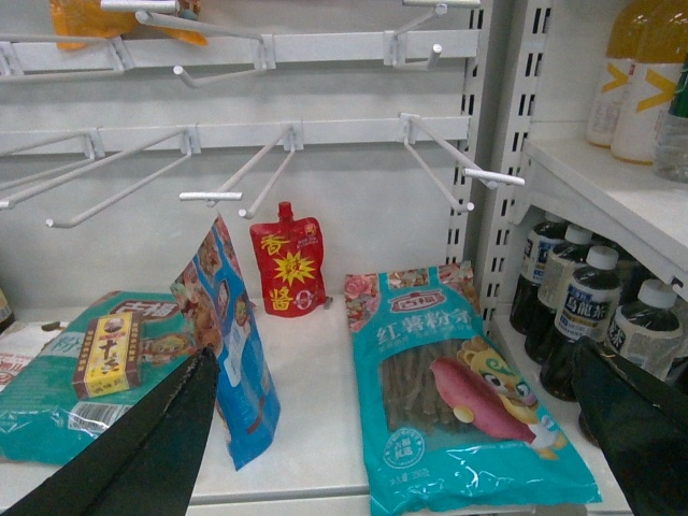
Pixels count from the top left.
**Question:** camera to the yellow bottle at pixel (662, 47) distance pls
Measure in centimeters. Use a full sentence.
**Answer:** The range from the camera to the yellow bottle at pixel (662, 47) is 42.7 cm.

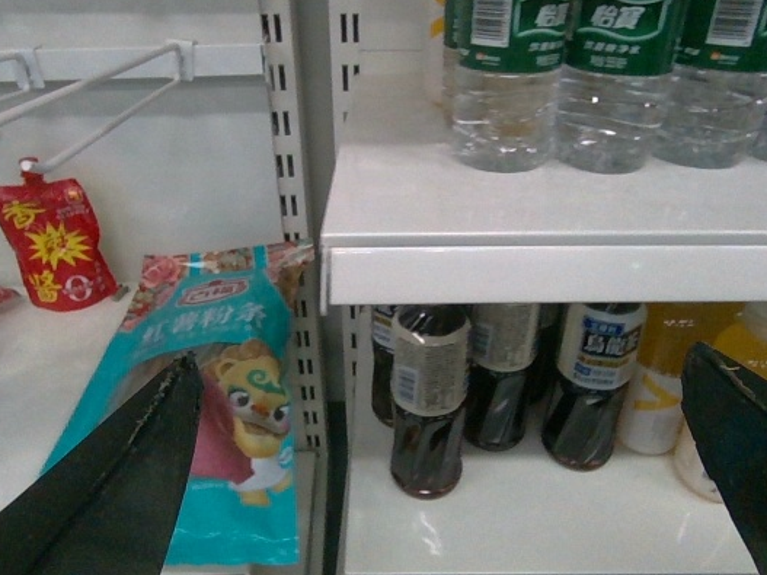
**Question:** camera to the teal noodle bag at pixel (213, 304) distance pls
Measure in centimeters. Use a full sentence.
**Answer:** The range from the camera to the teal noodle bag at pixel (213, 304) is 58.5 cm.

